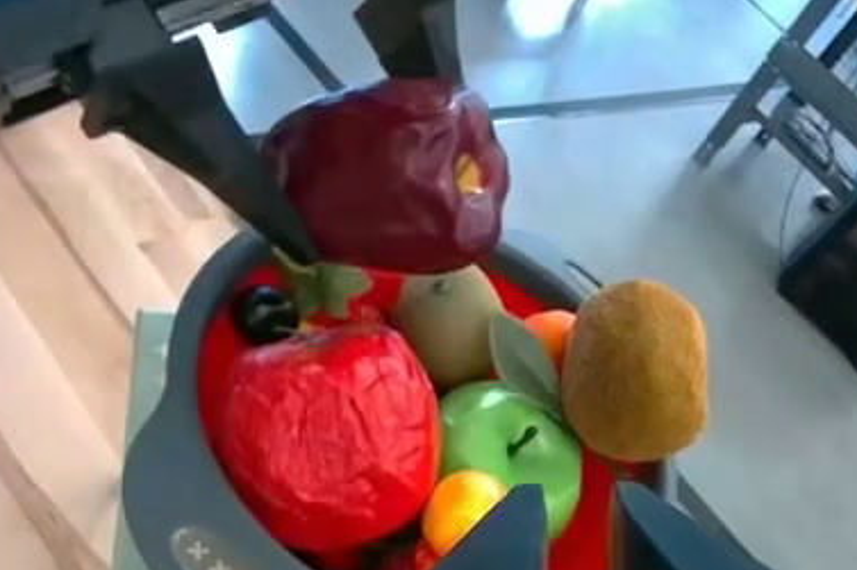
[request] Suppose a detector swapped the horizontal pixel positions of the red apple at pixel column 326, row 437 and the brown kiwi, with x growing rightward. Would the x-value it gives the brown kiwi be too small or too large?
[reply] too small
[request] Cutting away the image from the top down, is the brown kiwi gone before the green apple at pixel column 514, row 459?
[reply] yes
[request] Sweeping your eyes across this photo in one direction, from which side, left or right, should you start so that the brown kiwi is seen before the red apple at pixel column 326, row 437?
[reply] right
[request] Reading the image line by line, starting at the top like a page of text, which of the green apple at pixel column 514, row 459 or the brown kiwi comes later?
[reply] the green apple
